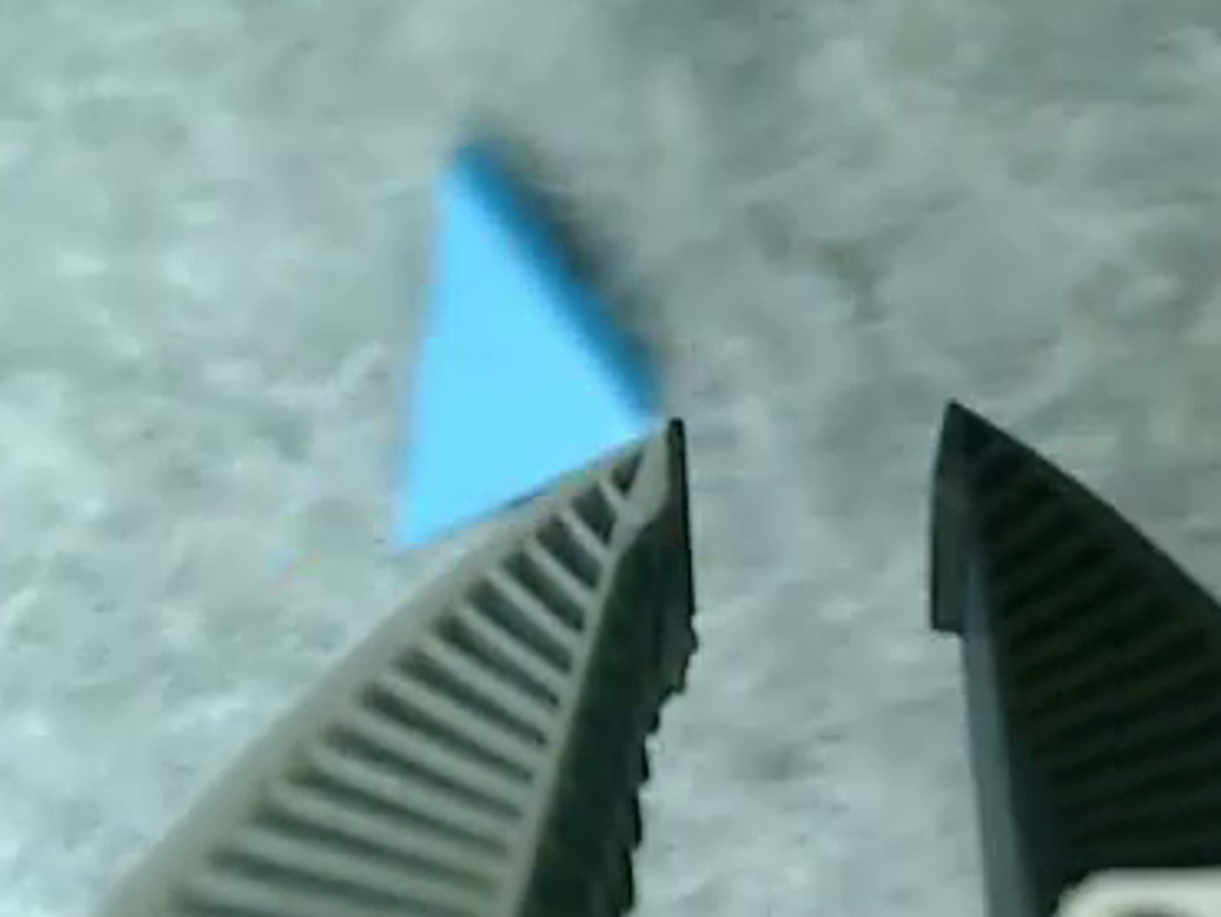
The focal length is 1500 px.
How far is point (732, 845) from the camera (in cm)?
19.7
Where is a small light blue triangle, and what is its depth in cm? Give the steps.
Pixel: (504, 359)
Edges: (418, 339), (658, 368)
Size in pixels = sqrt((658 - 418)**2 + (368 - 339)**2) = 242 px
True size ~ 2.5 cm
Distance = focal length * true size / size in pixels = 1500 * 2.5 / 242 = 15.5 cm
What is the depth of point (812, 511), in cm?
17.1
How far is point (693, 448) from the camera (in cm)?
16.7
